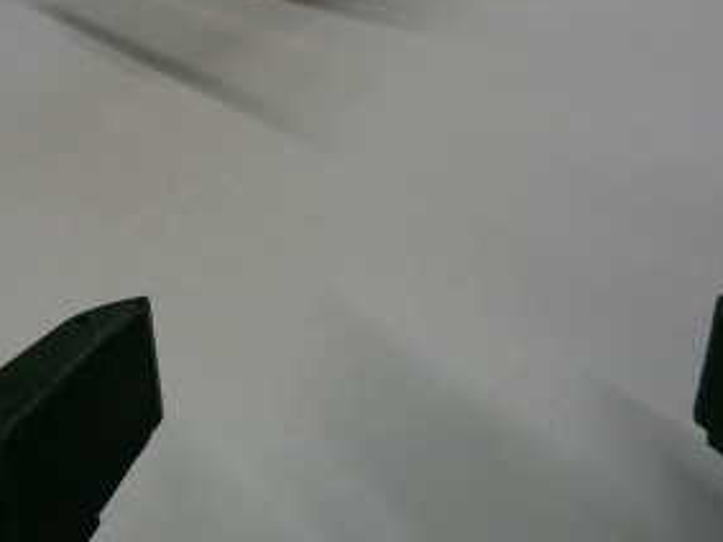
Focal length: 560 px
What's the camera's distance to the point at (619, 535)?
roughly 10.2 cm
From the viewpoint of this shot, is the point at (8, 100) under 10 cm away? Answer yes or no.
no
Which is nearer to the camera, would you say: the point at (182, 354) or the point at (438, 126)?
the point at (182, 354)
Range to the point at (407, 226)?
roughly 16.4 cm
Give the 3D distance separating the point at (8, 100) and the point at (88, 259).
roughly 15.1 cm
Camera-to-point at (394, 118) range?
roughly 19.6 cm
What depth does the camera see the point at (88, 259) at?
roughly 19.2 cm
